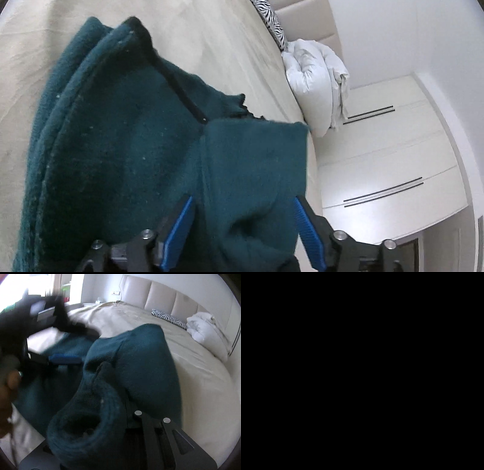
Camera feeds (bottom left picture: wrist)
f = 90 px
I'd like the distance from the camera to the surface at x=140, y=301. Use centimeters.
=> 129.3 cm.
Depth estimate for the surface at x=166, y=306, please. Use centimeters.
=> 114.9 cm.
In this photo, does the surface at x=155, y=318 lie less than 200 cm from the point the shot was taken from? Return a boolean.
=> True
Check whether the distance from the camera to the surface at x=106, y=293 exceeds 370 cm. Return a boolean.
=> False
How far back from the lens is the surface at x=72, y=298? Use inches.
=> 57.6 in.
